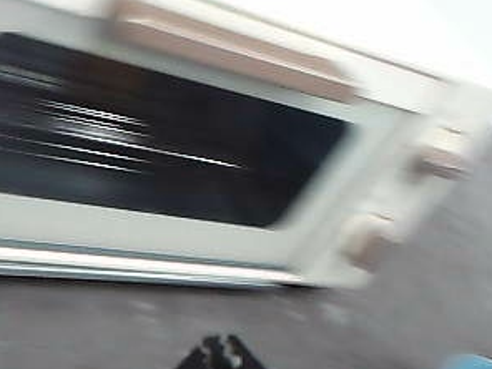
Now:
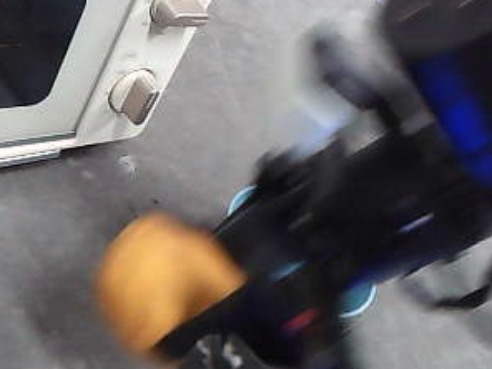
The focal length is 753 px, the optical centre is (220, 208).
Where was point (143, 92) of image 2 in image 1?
[375, 237]
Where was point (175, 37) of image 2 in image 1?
[422, 188]
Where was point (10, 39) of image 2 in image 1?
[273, 156]
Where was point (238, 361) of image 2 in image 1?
on the gripper
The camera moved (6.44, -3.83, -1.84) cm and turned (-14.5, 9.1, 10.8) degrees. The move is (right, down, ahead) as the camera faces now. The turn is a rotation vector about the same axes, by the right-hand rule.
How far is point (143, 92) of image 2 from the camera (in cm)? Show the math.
In image 1: (375, 237)
Lens distortion: small
With the camera's turn undone = (375, 237) rotated by (14.5, -9.1, -10.8) degrees = (240, 27)
Shift in x = 240 − 143 = 97 px
Pixels from centre = 240 − 220 = 20 px
Depth = (focal length × move right − pixels from centre × move ahead) / shift = (753 × 6.44 − 20 × (-1.84)) / 97 = (4849.32 − (-36.8)) / 97 = 4886.12 / 97 = 50.4 cm
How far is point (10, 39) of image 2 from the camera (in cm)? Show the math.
In image 1: (273, 156)
Lens distortion: small
With the camera's turn undone = (273, 156) rotated by (14.5, -9.1, -10.8) degrees = (123, -41)
Shift in x = 123 − 10 = 113 px
Pixels from centre = 123 − 220 = -97 px
Depth = (focal length × move right − pixels from centre × move ahead) / shift = (753 × 6.44 − (-97) × (-1.84)) / 113 = (4849.32 − 178.48) / 113 = 4670.84 / 113 = 41.3 cm
